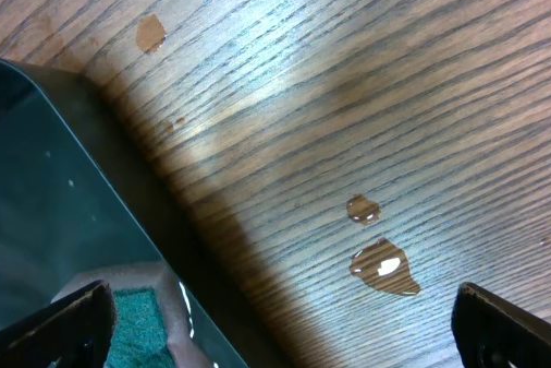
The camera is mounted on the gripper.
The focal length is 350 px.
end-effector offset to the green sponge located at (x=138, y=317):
Left 0.07 metres, then down 0.06 metres, then forward 0.05 metres.
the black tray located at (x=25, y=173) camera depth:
0.17 metres.
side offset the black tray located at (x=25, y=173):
Left 0.13 metres.
